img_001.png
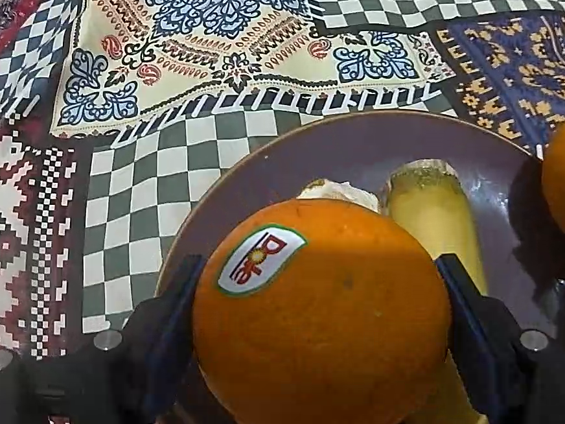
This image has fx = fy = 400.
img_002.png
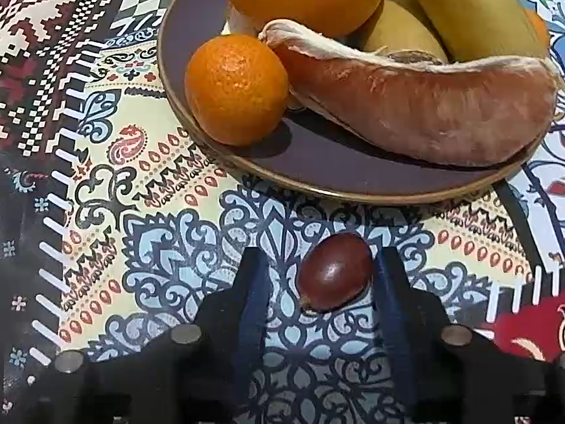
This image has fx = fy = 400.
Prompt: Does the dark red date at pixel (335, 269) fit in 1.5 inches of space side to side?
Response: yes

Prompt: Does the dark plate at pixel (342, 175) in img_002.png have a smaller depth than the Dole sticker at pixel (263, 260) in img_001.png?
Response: no

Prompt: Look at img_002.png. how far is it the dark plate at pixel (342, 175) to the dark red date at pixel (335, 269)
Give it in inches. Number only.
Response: 1.3

